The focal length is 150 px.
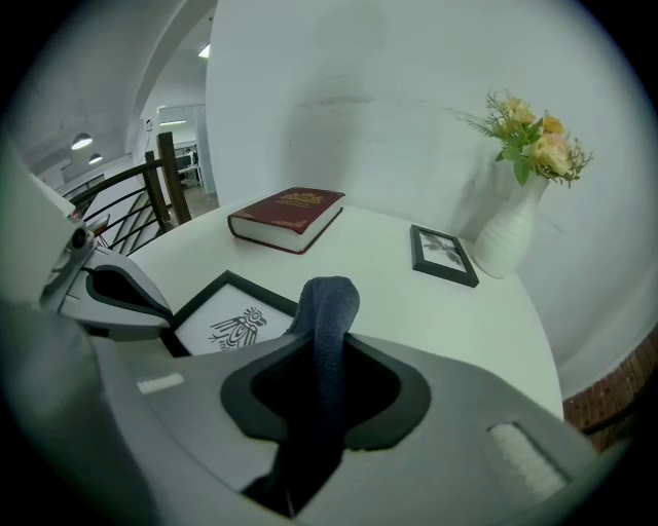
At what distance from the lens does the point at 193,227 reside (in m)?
0.300

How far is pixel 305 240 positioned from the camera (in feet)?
0.781

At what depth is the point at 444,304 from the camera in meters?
0.170

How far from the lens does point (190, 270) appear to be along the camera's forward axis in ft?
0.635

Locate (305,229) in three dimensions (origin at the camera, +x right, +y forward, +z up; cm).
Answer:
(-3.4, 21.6, 4.1)

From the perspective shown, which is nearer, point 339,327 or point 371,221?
point 339,327

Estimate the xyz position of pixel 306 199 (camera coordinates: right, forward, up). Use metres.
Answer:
(-0.049, 0.313, 0.124)

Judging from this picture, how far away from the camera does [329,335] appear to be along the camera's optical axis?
93 millimetres

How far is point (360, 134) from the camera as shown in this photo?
1.055 feet

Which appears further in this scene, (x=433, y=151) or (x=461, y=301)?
(x=433, y=151)

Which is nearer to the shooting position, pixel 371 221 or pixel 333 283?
pixel 333 283

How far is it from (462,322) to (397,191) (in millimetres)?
326

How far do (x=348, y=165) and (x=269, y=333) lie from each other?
16.39 inches

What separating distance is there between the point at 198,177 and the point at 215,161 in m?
4.889

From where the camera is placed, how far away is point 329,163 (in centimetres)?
39.6

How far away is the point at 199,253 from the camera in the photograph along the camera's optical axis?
0.228 meters

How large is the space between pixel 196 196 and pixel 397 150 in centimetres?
487.7

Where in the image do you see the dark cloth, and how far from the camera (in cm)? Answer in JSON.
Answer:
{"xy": [326, 297], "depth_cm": 11.2}
